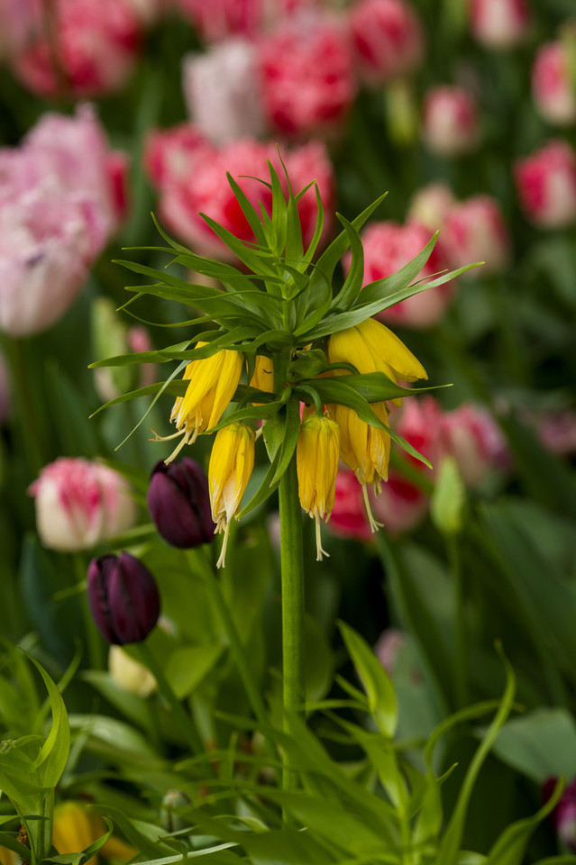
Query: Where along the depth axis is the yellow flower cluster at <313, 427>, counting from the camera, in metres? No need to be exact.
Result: The yellow flower cluster at <313, 427> appears at a camera distance of 0.92 m.
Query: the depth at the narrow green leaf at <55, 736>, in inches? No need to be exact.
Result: The depth of the narrow green leaf at <55, 736> is 41 in.
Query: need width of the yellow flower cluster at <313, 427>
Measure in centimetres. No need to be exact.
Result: The span of the yellow flower cluster at <313, 427> from edge to edge is 17 cm.
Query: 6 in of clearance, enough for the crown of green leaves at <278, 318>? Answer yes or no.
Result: no
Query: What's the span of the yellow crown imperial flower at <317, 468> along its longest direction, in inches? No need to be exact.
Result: The longest visible dimension of the yellow crown imperial flower at <317, 468> is 4 in.
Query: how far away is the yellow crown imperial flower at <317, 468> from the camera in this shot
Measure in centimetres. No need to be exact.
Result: Looking through the camera, the yellow crown imperial flower at <317, 468> is about 93 cm away.
